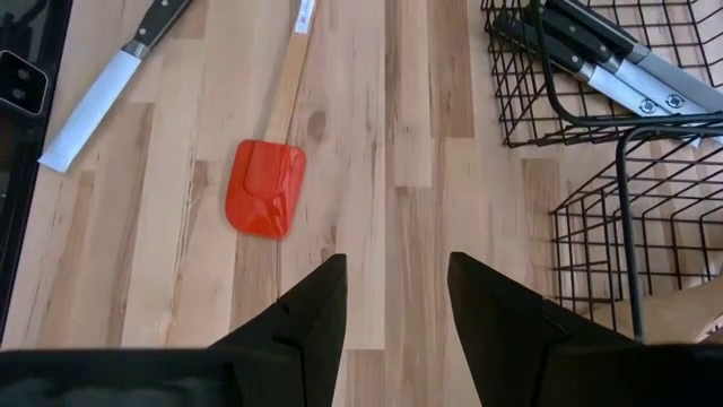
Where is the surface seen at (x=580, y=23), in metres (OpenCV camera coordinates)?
(0.212, -0.181, 0.364)

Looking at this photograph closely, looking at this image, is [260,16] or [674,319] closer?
[674,319]

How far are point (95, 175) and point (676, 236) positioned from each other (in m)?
0.542

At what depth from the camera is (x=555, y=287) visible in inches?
12.93

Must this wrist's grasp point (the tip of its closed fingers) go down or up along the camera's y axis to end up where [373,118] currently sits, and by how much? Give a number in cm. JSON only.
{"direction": "up", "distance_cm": 10.2}

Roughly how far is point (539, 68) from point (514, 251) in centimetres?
19.2

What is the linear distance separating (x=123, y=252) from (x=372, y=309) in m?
0.222

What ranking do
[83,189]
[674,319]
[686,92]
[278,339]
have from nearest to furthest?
[278,339], [674,319], [83,189], [686,92]

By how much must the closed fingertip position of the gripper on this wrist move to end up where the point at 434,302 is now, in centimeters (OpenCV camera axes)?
(4.7, 6.8, 21.2)

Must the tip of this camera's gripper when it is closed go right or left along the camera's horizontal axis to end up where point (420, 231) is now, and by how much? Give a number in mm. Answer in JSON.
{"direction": "right", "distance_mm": 37}

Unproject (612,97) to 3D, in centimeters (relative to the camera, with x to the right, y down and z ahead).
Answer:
(24.2, -10.5, 36.1)

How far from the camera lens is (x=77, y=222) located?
12.60 inches

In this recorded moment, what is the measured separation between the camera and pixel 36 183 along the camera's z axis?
32.5cm

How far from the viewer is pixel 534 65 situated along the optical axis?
37.6 centimetres

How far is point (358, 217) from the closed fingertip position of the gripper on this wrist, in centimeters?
22.6

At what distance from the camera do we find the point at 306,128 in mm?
349

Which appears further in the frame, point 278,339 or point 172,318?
point 172,318

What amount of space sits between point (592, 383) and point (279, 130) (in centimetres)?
33.1

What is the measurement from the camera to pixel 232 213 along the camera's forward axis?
323 mm

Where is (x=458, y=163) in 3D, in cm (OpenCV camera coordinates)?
(8.5, -3.9, 35.0)

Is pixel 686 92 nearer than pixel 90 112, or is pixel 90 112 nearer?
pixel 90 112

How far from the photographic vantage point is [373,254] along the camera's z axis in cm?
32.8

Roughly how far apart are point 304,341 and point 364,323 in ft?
0.879

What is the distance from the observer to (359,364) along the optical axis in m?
0.308

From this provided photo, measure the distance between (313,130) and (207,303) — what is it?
18.1 cm

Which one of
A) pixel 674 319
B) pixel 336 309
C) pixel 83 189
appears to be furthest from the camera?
pixel 83 189

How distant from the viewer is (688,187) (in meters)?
0.325
